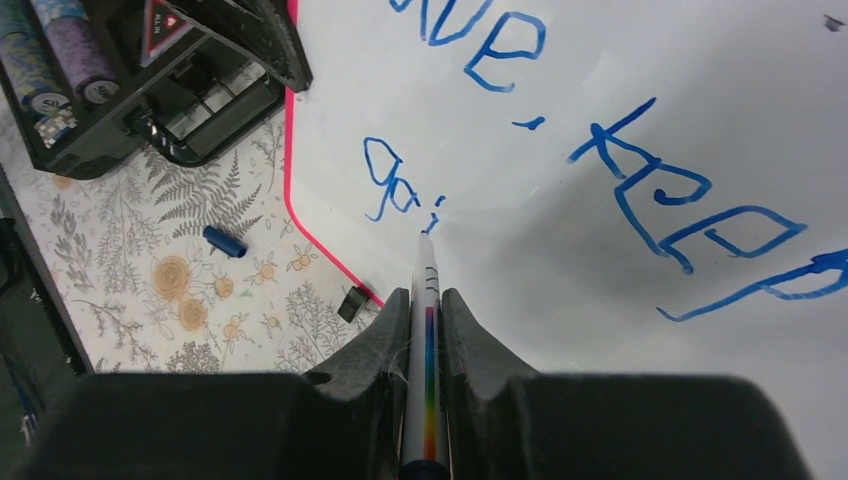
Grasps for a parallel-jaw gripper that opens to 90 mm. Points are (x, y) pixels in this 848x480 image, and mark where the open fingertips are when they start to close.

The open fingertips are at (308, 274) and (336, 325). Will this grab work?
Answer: No

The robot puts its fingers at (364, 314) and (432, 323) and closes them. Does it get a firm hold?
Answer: No

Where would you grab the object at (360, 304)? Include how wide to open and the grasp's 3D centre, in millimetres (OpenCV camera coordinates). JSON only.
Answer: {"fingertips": [[333, 297], [398, 307]], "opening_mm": 53, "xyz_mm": [-48, 44, 330]}

